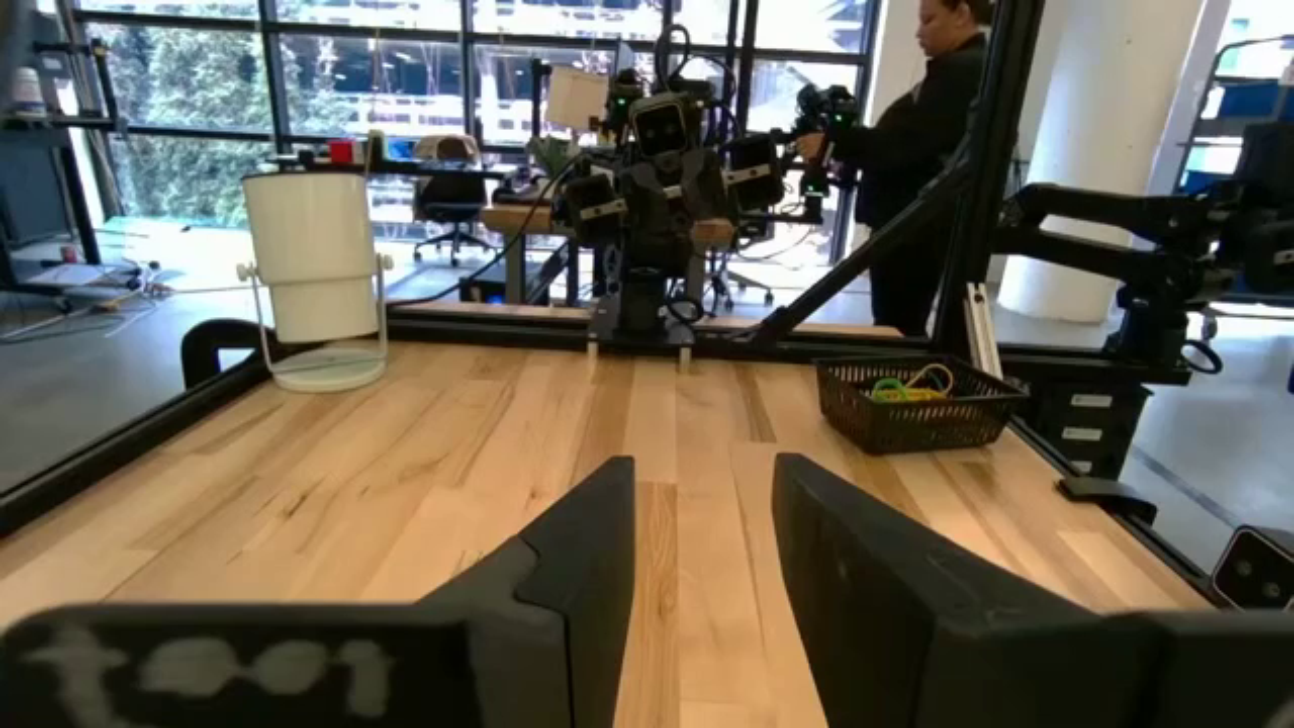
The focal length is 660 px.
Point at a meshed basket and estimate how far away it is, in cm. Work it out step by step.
Location: (951, 423)
Opposite edges: (821, 408), (1027, 399)
Span in pixels = sqrt((1027 - 821)^2 + (408 - 399)^2) = 206 px
Actual span: about 17.7 cm
Distance from the camera = focal length * actual span / span in pixels = 660 * 17.7 / 206 = 56.7 cm
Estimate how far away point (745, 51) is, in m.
4.212
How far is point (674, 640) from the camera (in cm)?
34.2
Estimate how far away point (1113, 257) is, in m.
0.756
